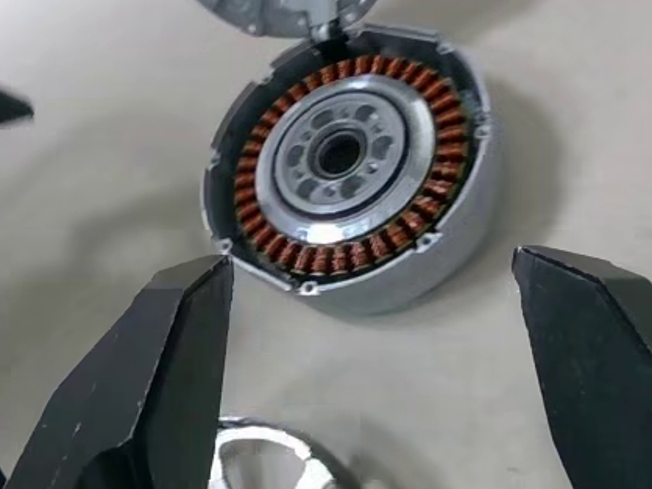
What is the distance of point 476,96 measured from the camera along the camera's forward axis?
6.60 inches

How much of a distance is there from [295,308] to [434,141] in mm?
67

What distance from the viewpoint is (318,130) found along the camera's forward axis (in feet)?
0.612

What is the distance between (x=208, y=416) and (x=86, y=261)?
0.177 metres

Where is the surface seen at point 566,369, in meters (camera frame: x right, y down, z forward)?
(0.034, 0.018, 0.089)

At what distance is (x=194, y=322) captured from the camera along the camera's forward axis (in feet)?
0.260

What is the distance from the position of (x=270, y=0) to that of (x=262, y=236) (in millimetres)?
78

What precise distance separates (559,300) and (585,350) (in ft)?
0.034

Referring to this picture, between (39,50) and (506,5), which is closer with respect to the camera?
(506,5)

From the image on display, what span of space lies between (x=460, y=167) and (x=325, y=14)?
0.069 m

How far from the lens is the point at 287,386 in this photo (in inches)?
7.19

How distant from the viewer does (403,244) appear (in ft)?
0.533

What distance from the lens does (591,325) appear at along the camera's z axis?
3.25 inches

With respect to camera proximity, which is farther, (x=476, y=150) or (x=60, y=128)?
(x=60, y=128)

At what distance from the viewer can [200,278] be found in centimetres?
8.7

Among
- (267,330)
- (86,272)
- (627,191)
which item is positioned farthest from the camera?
(86,272)

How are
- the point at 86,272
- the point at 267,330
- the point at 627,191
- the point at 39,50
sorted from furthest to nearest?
1. the point at 39,50
2. the point at 86,272
3. the point at 267,330
4. the point at 627,191

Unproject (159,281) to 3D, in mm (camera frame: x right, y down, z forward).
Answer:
(-24, 5, 86)

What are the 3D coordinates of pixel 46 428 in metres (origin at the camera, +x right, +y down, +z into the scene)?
(-0.029, 0.019, 0.064)

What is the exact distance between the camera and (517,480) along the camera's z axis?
0.482 ft

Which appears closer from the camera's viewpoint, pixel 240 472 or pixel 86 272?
pixel 240 472

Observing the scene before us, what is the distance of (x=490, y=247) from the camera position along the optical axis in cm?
17.0

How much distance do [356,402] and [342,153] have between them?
71mm
